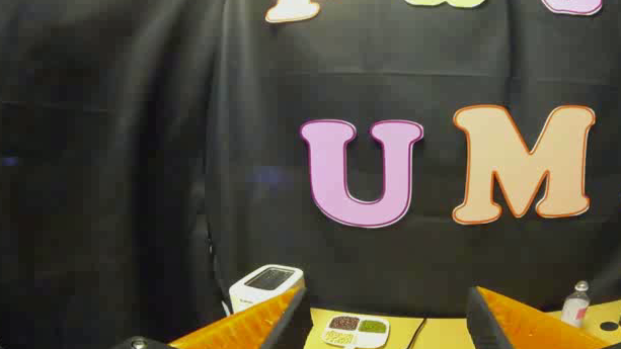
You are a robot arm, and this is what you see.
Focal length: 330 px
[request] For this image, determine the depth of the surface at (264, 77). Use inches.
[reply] 34.5 inches
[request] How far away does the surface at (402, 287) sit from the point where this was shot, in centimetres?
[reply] 76.5 centimetres
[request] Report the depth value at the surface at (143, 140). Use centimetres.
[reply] 75.6 centimetres
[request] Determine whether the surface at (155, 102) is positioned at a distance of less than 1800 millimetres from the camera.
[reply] yes
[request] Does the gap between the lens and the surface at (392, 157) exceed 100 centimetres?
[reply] no
